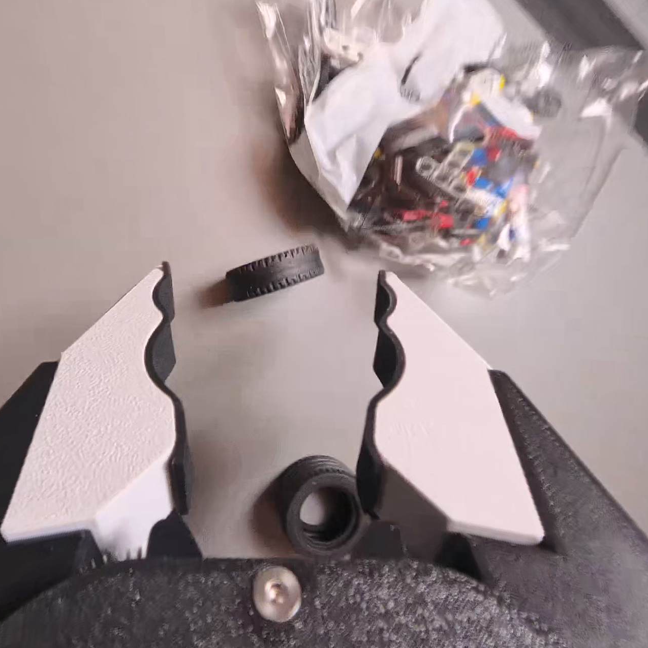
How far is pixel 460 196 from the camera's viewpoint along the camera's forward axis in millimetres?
168

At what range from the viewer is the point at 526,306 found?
0.810ft

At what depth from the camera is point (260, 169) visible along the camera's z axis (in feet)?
0.652

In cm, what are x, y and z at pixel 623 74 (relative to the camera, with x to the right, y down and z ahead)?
(13.5, -11.5, 19.9)

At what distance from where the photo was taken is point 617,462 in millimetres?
271

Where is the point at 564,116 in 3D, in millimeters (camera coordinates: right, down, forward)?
(103, -92, 189)

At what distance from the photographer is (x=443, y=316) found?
0.232 m

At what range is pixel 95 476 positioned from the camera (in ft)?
0.211

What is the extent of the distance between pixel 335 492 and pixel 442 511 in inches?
6.23

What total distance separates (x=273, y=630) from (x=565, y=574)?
0.040 meters

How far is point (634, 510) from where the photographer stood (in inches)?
10.85

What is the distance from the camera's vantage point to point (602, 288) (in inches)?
10.32

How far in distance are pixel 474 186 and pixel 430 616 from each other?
0.508 ft

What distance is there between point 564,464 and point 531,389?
7.50 inches
